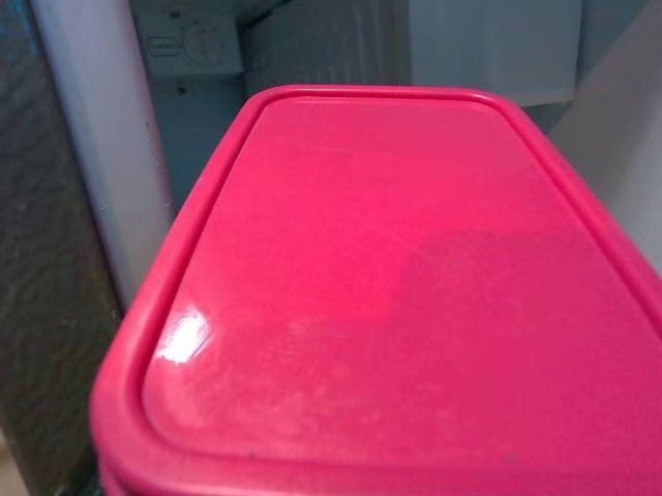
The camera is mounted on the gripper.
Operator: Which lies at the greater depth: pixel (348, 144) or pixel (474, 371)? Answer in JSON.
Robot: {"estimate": "pixel (348, 144)"}
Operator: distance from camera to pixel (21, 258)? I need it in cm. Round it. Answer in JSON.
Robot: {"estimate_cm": 6}
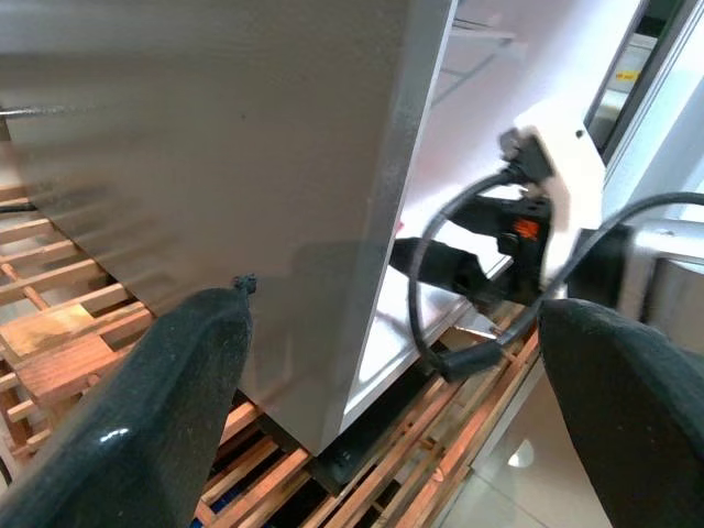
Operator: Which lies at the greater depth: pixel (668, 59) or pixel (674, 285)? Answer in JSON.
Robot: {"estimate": "pixel (668, 59)"}
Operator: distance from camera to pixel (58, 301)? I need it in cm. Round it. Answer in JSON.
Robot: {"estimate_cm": 37}
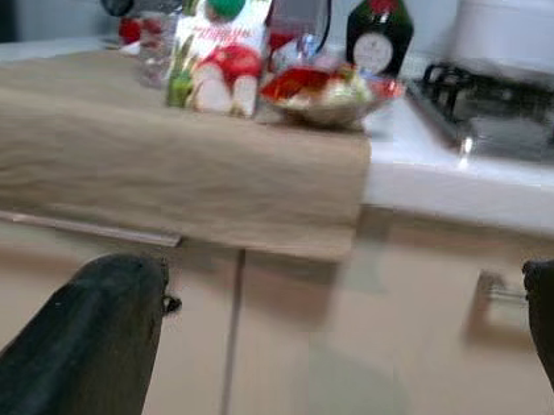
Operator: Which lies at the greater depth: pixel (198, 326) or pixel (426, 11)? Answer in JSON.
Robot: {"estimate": "pixel (426, 11)"}
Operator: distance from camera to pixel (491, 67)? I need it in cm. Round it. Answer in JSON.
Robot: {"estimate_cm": 64}
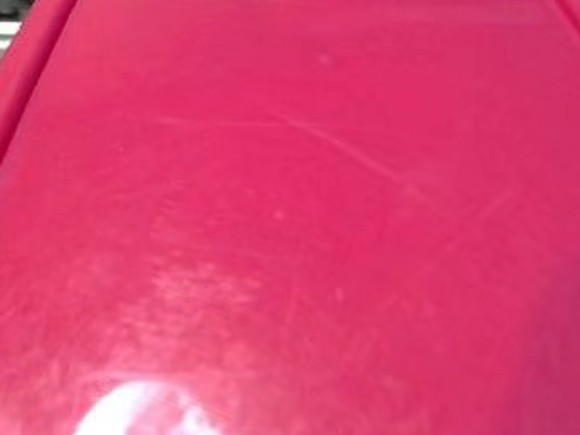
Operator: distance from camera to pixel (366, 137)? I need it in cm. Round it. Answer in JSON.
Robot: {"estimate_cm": 7}
